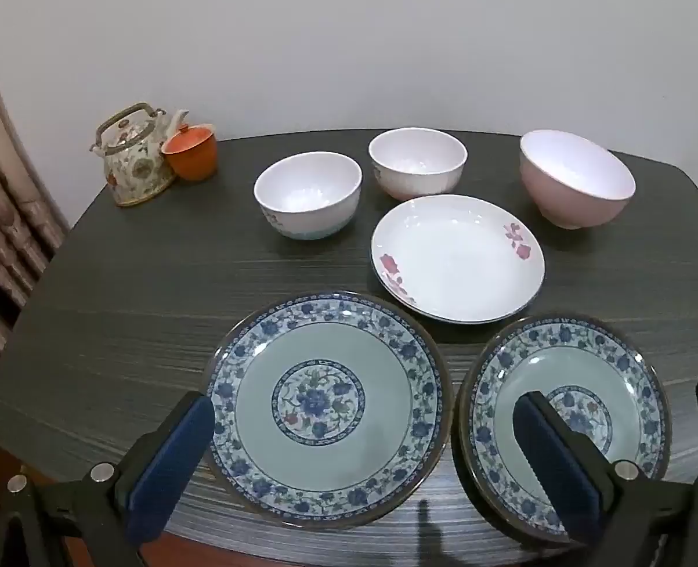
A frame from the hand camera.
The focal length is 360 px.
What's the distance from my viewpoint to pixel x=563, y=411, in centimetres?
Answer: ~23.3cm
Judge whether pixel x=521, y=126 lies more than 120cm away from the camera. (Y/N)
Answer: N
Which is more close to camera, pixel x=451, y=334 or pixel x=259, y=415?
Answer: pixel x=259, y=415
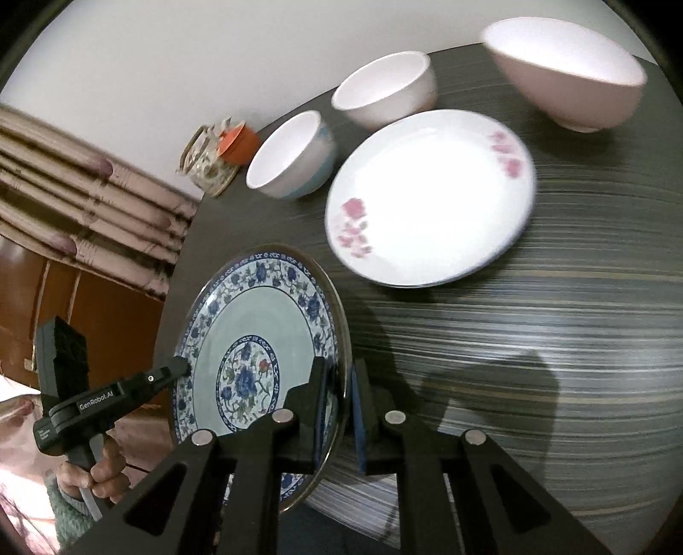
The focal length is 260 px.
What's the distance from my viewpoint to pixel x=152, y=456, in centimetres?
Answer: ~74.1cm
Judge whether pixel x=234, y=419 lies more than 34cm away from the camera. (Y/N)
Answer: N
Which is more close to camera, pixel x=177, y=203 or pixel x=530, y=178?
Answer: pixel x=530, y=178
